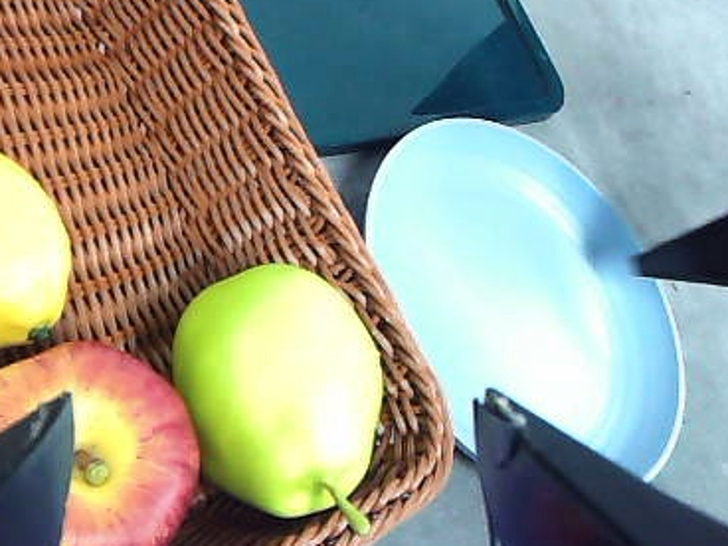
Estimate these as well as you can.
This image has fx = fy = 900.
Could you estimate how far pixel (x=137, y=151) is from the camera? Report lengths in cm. 36.8 cm
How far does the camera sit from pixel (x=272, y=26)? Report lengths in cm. 45.0 cm
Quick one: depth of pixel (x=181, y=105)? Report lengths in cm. 36.1 cm
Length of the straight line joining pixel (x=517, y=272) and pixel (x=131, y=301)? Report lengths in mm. 223 mm
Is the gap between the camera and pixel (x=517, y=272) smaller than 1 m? yes
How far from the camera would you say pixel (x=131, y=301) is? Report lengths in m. 0.337 m
